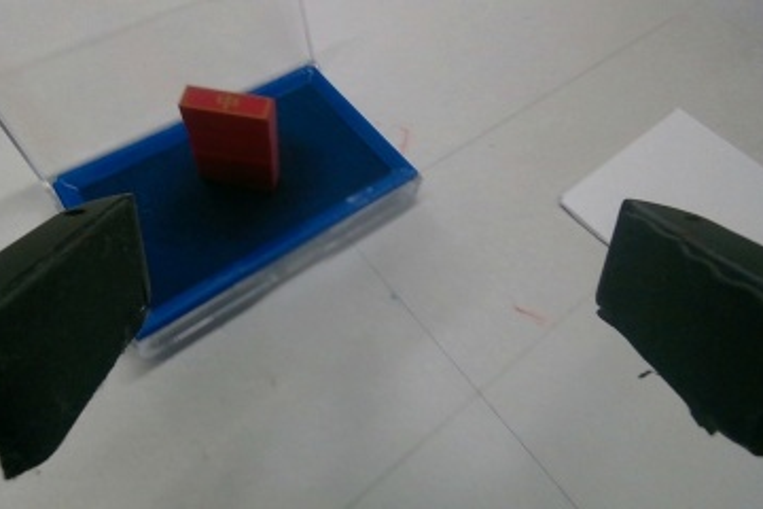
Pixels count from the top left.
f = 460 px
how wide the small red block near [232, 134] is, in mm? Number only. 33
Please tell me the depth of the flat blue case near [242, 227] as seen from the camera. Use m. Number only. 0.19
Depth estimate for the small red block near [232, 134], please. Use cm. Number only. 17
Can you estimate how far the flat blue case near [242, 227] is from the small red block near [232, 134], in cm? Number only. 4
